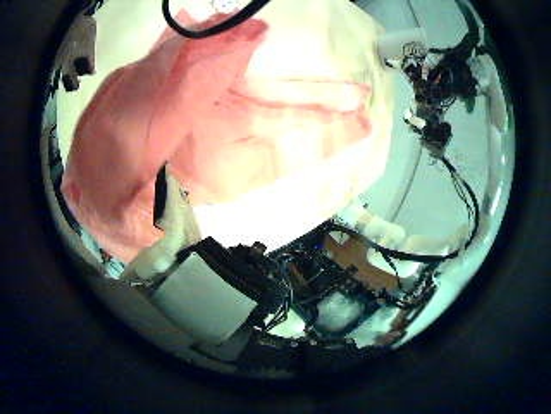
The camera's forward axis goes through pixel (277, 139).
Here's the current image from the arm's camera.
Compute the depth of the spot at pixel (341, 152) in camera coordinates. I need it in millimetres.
I'd estimate 352 millimetres.
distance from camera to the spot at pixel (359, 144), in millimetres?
It's roughly 389 millimetres from the lens.
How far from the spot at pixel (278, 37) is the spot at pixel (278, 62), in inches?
Roughly 2.0 inches.
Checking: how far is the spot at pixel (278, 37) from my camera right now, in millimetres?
Approximately 196 millimetres.
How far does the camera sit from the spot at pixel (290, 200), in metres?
It's about 0.305 metres away.
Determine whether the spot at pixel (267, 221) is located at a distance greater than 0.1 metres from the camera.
Yep
